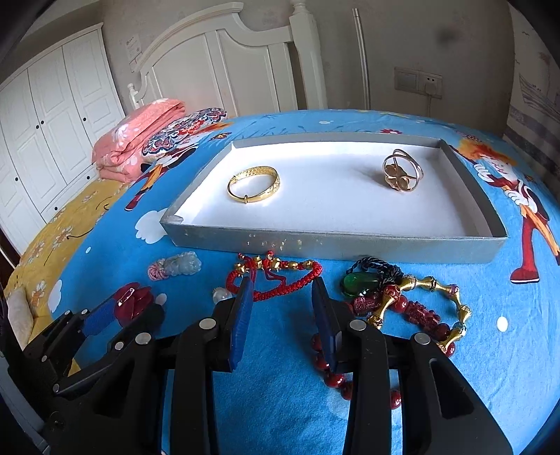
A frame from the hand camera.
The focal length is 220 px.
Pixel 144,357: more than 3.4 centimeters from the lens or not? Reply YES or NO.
YES.
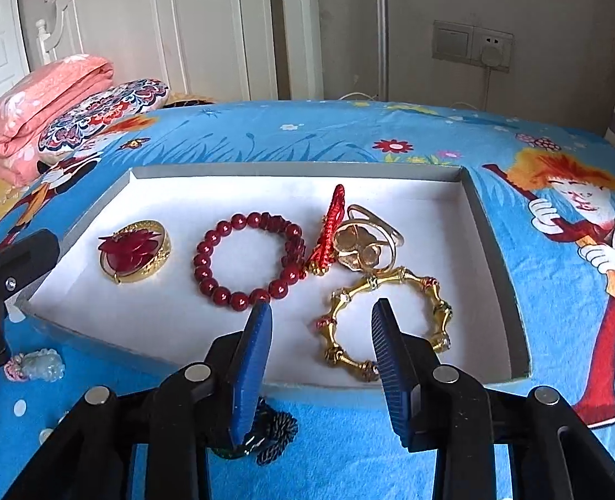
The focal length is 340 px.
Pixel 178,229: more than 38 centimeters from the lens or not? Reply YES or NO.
NO.
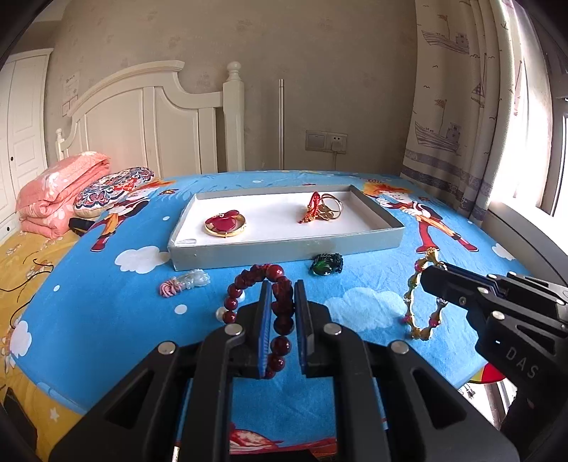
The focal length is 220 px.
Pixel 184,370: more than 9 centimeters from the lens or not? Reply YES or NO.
NO.
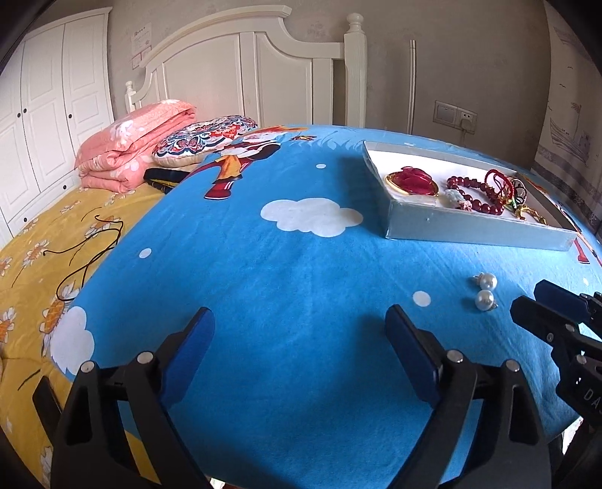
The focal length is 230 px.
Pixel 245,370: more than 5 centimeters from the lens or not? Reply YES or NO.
YES.
